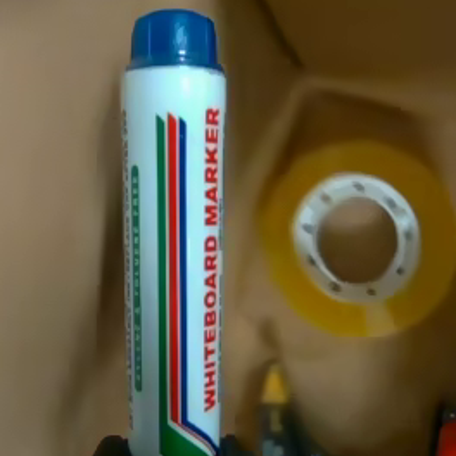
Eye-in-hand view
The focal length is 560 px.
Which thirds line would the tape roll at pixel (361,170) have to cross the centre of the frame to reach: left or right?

left

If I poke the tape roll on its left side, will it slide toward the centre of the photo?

no

